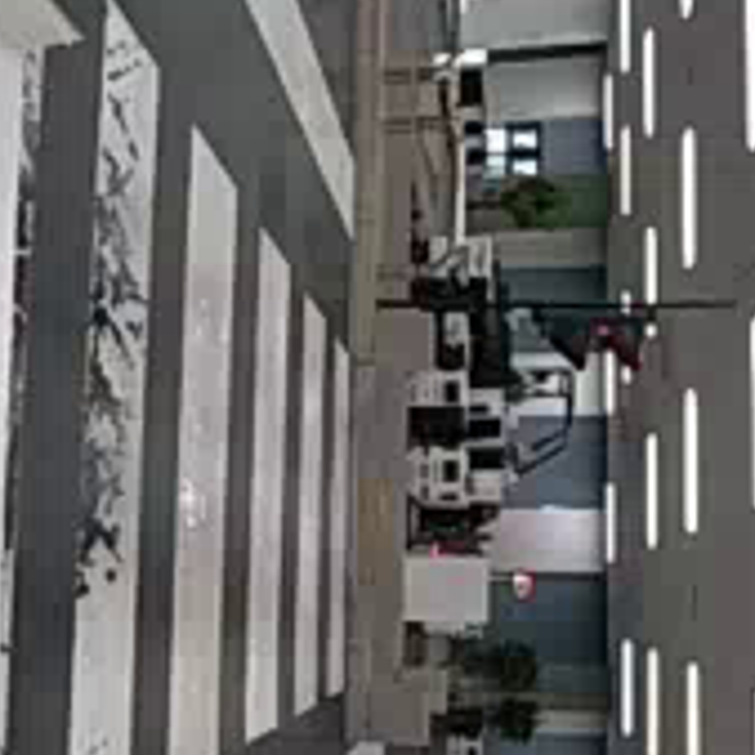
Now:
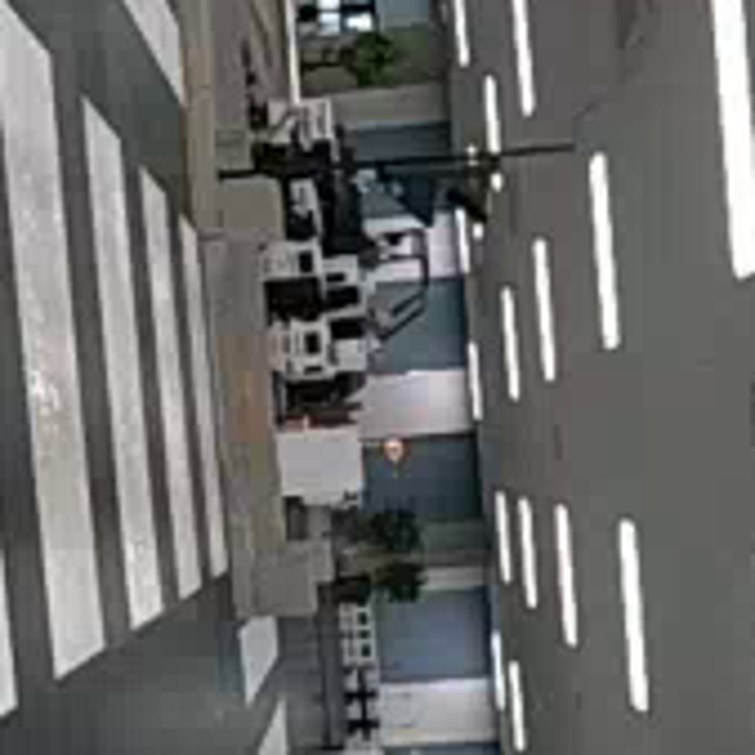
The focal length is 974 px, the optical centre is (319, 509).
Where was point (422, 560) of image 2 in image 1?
[538, 700]
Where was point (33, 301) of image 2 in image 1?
[194, 415]
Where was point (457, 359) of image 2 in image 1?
[594, 499]
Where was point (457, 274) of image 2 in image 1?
[601, 415]
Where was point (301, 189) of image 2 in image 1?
[454, 321]
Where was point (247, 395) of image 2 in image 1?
[381, 517]
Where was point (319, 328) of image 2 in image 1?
[458, 457]
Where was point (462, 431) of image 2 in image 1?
[591, 572]
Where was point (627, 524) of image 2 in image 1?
out of view
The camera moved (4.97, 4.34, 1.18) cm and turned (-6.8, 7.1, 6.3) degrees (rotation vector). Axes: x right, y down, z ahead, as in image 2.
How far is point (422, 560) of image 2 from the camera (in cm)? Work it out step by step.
Same point in image 1: (538, 700)
Lens distortion: small
Corrected for the turn = (538, 700) rotated by (6.8, -7.1, -6.3) degrees = (424, 562)
Parallax in x = 424 − 422 = 2 px, too small to triangulate
Estimated depth ≈ 1198.8 cm
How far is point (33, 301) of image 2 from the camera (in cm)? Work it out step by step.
Same point in image 1: (194, 415)
Lens distortion: small
Corrected for the turn = (194, 415) rotated by (6.8, -7.1, -6.3) degrees = (49, 315)
Parallax in x = 49 − 33 = 16 px
Pixels from centre = 49 − 319 = -270 px
Depth = (focal length × move right − pixels from centre × move ahead) ÷ parallax = (974 × 4.97 − (-270) × 1.18) ÷ 16 = (4840.78 − (-318.6)) ÷ 16 = 5159.38 ÷ 16 = 322.5 cm
